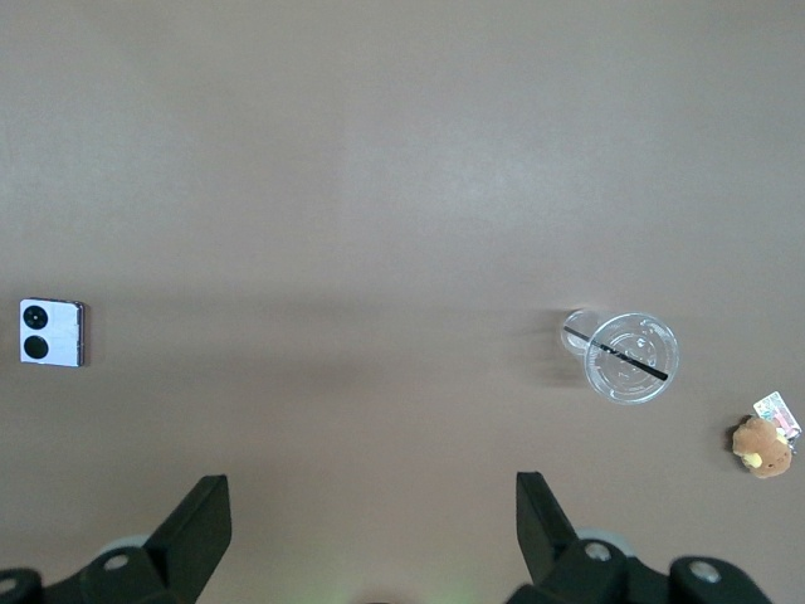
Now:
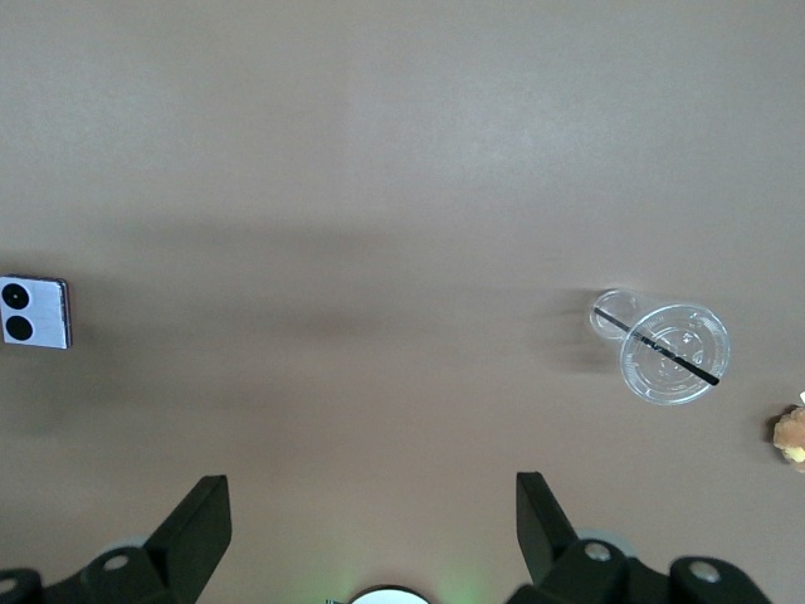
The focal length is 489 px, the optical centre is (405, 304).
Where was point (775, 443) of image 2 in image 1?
[734, 451]
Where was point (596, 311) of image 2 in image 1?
[566, 329]
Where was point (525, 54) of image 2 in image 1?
[495, 108]
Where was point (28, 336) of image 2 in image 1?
[43, 355]
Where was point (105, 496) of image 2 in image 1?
[103, 515]
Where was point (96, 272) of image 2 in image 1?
[111, 295]
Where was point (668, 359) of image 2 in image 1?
[625, 362]
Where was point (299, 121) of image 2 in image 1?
[302, 162]
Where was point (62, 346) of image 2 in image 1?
[73, 365]
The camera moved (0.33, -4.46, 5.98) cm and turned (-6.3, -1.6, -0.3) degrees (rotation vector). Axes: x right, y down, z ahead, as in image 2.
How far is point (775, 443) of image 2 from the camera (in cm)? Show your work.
Match in image 1: (734, 451)
Lens distortion: small
Corrected for the turn = (734, 451) rotated by (6.3, 1.6, 0.3) degrees = (744, 398)
Parallax in y = 398 − 443 = -45 px
Pixels from centre = 398 − 304 = 94 px
Depth = (focal length × move down − pixels from centre × move ahead) ÷ parallax = (489 × (-4.46) − 94 × 5.98) ÷ (-45) = (-2180.94 − 562.12) ÷ (-45) = -2743.06 ÷ (-45) = 61.0 cm
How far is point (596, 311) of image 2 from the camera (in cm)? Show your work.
Match in image 1: (566, 329)
Lens distortion: small
Corrected for the turn = (566, 329) rotated by (6.3, 1.6, 0.3) degrees = (581, 276)
Parallax in y = 276 − 311 = -35 px
Pixels from centre = 276 − 304 = -28 px
Depth = (focal length × move down − pixels from centre × move ahead) ÷ parallax = (489 × (-4.46) − (-28) × 5.98) ÷ (-35) = (-2180.94 − (-167.44)) ÷ (-35) = -2013.5 ÷ (-35) = 57.5 cm
